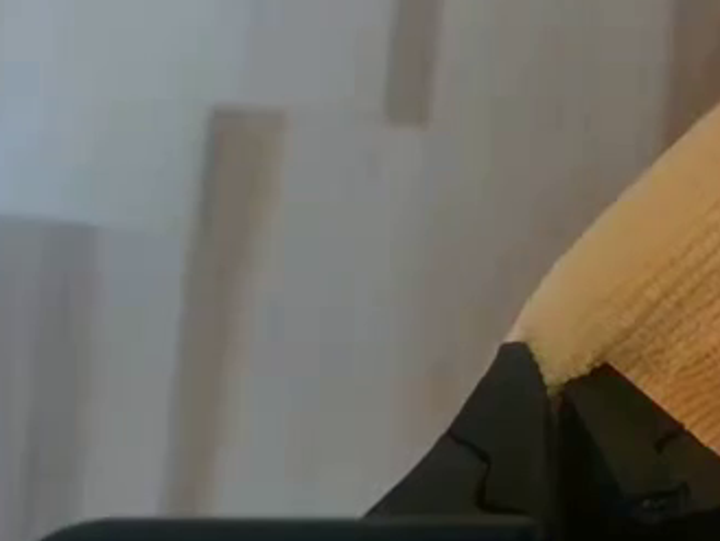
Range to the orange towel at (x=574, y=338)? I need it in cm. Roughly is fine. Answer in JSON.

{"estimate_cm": 10}

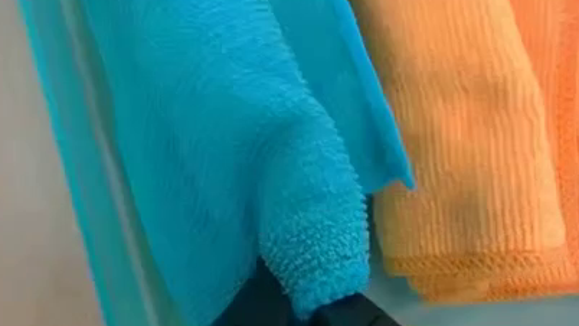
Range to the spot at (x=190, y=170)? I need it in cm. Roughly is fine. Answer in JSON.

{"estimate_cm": 12}

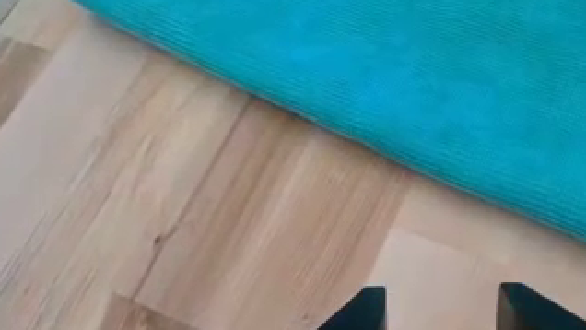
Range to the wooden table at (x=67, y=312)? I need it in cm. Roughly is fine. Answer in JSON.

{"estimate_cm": 23}

